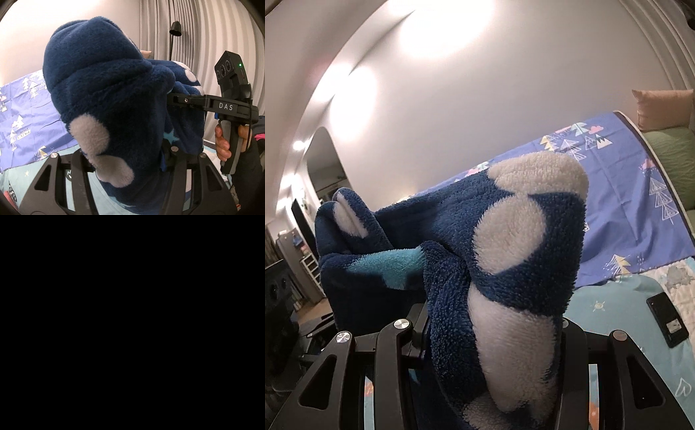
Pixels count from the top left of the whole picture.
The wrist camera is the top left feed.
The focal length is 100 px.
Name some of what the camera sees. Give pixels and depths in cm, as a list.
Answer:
- dark blue fleece garment [102, 86]: 5.6 cm
- black floor lamp [174, 31]: 73.9 cm

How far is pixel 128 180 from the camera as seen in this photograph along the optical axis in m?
0.068

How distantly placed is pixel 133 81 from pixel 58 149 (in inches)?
25.35

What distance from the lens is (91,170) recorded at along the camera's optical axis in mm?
68

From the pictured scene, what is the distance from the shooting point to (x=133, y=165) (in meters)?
0.068

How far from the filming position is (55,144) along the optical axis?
1.518 ft

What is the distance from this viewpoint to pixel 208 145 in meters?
0.524

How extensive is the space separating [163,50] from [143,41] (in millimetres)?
366

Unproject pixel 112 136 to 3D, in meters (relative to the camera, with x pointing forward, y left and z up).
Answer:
(0.062, 0.010, -0.020)

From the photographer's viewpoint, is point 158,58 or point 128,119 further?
point 158,58

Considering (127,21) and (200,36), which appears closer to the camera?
(200,36)

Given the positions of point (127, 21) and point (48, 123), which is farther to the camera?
point (127, 21)

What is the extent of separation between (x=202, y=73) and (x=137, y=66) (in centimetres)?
111.0

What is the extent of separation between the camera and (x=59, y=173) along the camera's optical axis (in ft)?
0.169

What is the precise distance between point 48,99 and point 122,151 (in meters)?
0.865

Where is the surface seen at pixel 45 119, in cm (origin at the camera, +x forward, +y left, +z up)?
(54.5, 58.6, -10.8)

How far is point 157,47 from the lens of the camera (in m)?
1.119

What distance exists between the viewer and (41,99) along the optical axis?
61.6 cm
